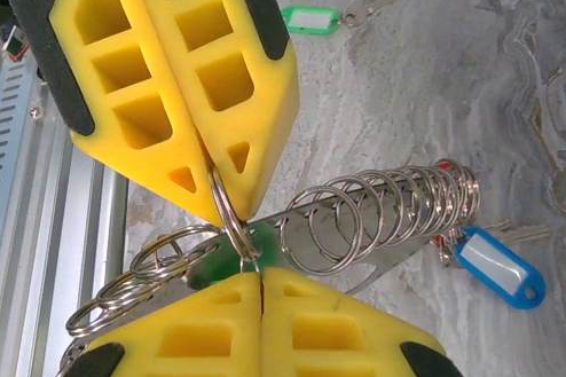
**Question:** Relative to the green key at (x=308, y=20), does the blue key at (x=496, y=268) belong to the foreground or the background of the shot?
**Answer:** the foreground

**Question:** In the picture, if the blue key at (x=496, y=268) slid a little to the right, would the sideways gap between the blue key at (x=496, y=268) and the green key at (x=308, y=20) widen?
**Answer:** yes

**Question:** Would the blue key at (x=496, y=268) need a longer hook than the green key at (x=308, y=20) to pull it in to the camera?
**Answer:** no

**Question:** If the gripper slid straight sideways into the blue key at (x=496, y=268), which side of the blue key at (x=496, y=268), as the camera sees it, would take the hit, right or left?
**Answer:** left

